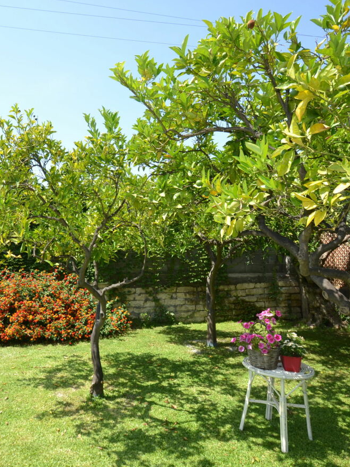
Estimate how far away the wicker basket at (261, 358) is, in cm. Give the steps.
Endpoints: (248, 358), (279, 357)
Actual span ~ 32.4 cm
Apparent span = sqrt((279 - 248)**2 + (358 - 357)**2) = 31 px
Focal length ~ 360 px
Depth = focal length * actual span / apparent span = 360 * 32.4 / 31 = 376.3 cm
